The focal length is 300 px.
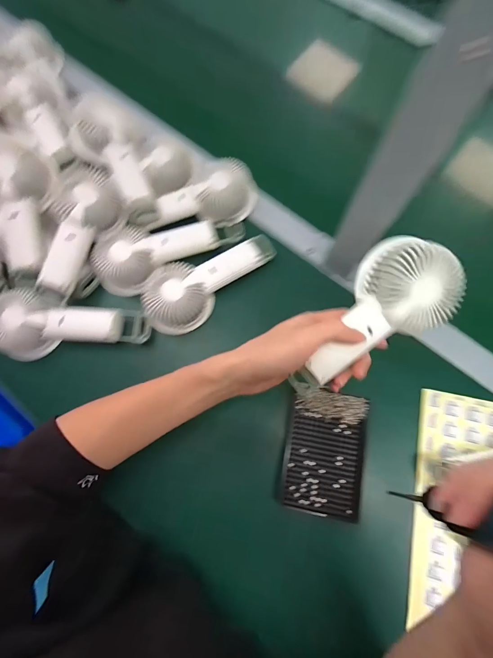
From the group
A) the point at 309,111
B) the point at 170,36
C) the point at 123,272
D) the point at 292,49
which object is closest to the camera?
the point at 123,272

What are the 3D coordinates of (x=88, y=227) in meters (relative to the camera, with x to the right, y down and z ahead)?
(-0.205, -0.132, 0.393)

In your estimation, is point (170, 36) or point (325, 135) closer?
point (170, 36)

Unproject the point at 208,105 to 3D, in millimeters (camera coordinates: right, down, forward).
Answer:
(-101, -595, 806)

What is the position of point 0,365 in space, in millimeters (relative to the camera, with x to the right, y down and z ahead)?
(-322, 48, 396)

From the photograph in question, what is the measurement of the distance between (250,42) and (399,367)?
0.849 m

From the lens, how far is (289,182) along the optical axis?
961 millimetres

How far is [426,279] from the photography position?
0.261m

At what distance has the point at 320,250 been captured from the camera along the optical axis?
0.441m

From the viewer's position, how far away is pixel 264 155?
919 millimetres

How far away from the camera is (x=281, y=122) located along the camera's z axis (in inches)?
34.16

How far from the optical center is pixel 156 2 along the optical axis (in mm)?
629

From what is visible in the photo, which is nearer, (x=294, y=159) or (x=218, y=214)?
(x=218, y=214)

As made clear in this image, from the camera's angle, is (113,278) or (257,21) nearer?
(113,278)

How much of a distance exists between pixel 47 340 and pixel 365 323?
39.1cm

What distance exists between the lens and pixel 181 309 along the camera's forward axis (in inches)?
14.89

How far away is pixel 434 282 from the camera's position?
0.858ft

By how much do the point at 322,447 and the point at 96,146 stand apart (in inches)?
18.88

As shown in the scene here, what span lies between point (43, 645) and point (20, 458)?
0.151 meters

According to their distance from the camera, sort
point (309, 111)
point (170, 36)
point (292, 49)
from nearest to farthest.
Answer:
point (170, 36)
point (292, 49)
point (309, 111)

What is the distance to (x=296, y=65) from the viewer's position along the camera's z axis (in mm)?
774

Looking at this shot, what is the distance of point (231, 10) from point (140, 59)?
0.239 m

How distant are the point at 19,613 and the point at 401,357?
423 mm
